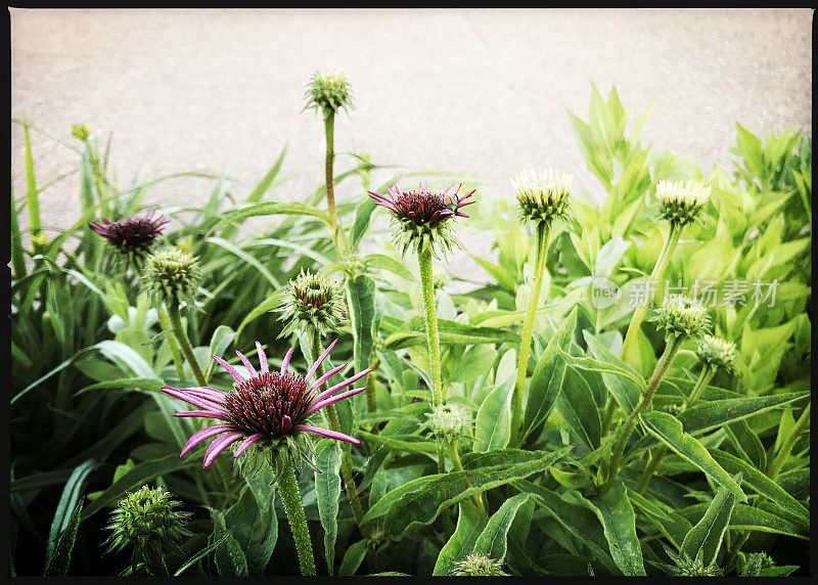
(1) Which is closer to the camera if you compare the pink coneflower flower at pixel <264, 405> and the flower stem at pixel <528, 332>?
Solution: pink coneflower flower
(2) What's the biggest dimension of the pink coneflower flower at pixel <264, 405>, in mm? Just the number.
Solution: 75
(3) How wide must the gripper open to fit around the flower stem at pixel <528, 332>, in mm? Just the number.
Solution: 4
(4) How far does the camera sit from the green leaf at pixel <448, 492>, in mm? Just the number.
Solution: 398
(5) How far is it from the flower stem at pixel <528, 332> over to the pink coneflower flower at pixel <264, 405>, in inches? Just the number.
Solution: 5.7
